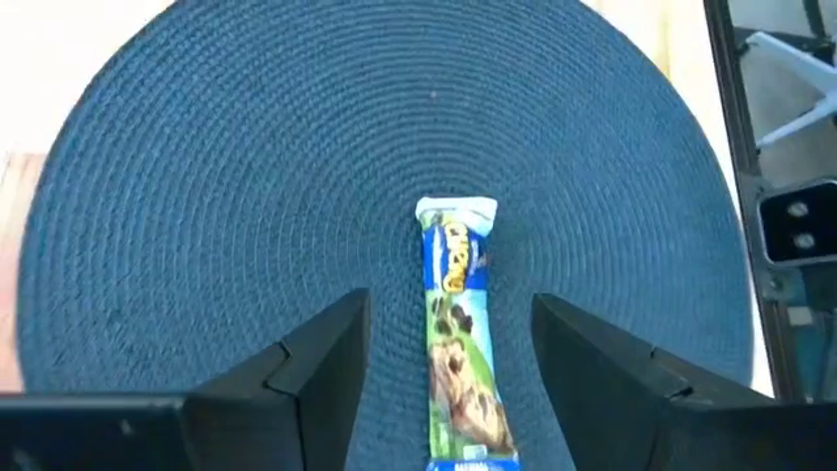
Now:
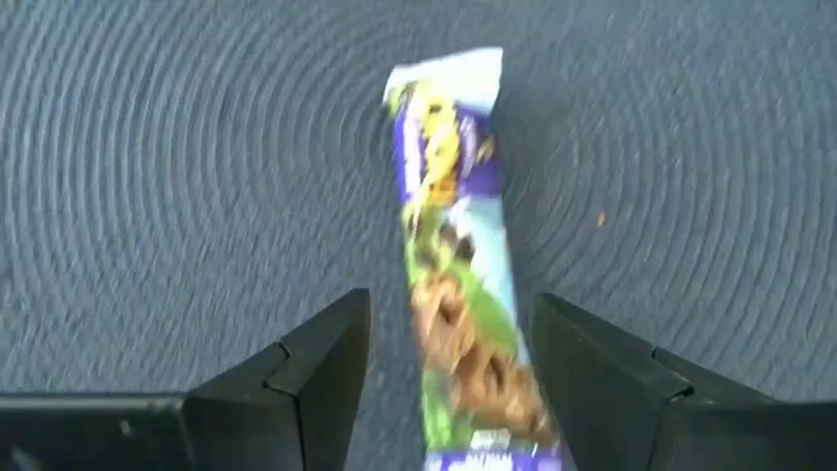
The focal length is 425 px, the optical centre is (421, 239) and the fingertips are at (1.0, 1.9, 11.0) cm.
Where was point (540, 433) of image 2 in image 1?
[509, 447]
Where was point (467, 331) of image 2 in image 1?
[465, 378]
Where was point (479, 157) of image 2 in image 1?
[479, 263]
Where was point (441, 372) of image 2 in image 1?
[445, 405]
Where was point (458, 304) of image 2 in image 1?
[461, 360]
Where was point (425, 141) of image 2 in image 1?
[447, 253]
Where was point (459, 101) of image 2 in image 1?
[469, 227]
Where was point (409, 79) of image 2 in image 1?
[434, 206]
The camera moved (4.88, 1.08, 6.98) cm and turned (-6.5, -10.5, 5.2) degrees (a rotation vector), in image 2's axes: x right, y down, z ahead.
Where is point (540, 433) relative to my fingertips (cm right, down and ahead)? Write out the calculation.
Same point in image 1: (509, 447)
Lens distortion: small
With the camera's turn undone = (509, 447) rotated by (6.5, 10.5, -5.2) degrees = (605, 388)
Shift in x = 605 - 540 = 65 px
Pixels from centre = 605 - 421 = 184 px
Depth = (focal length · move right - pixels from centre · move ahead) / shift = (425 · 4.88 - 184 · 6.98) / 65 = (2074 - 1284.32) / 65 = 789.68 / 65 = 12.1 cm
Right of the camera = (x - centre x) · depth / focal length = (540 - 421) · 12.1 / 425 = 3.4 cm
Down from the camera = (y - centre y) · depth / focal length = (433 - 239) · 12.1 / 425 = 5.5 cm
From the fingertips = (right, down, depth) - fingertips = (3.4, 5.5, 12.1) - (1.0, 1.9, 11.0) = (2.4, 3.6, 1.1) cm
Between the fingers? no
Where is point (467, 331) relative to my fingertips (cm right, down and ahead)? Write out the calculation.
Same point in image 1: (465, 378)
Lens distortion: small
With the camera's turn undone = (465, 378) rotated by (6.5, 10.5, -5.2) degrees = (554, 322)
Shift in x = 554 - 467 = 87 px
Pixels from centre = 554 - 421 = 133 px
Depth = (focal length · move right - pixels from centre · move ahead) / shift = (425 · 4.88 - 133 · 6.98) / 87 = (2074 - 928.34) / 87 = 1145.66 / 87 = 13.2 cm
Right of the camera = (x - centre x) · depth / focal length = (467 - 421) · 13.2 / 425 = 1.4 cm
Down from the camera = (y - centre y) · depth / focal length = (331 - 239) · 13.2 / 425 = 2.9 cm
From the fingertips = (right, down, depth) - fingertips = (1.4, 2.9, 13.2) - (1.0, 1.9, 11.0) = (0.4, 1.0, 2.2) cm
Between the fingers? no
